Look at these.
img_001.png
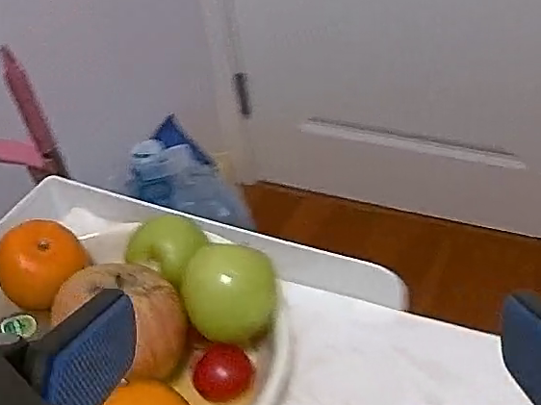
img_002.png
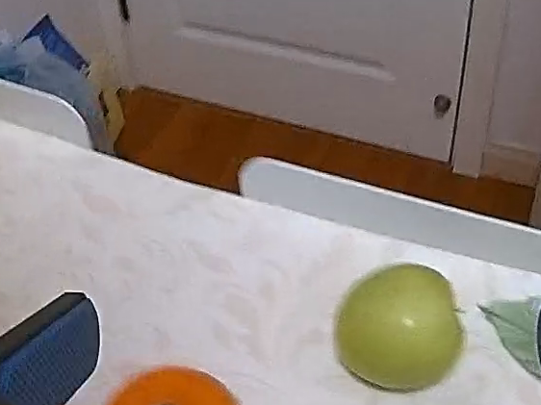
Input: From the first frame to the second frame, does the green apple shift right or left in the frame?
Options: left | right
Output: right
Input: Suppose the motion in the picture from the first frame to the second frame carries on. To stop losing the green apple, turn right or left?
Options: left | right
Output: right
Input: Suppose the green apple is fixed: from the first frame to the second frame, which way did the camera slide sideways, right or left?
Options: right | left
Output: left
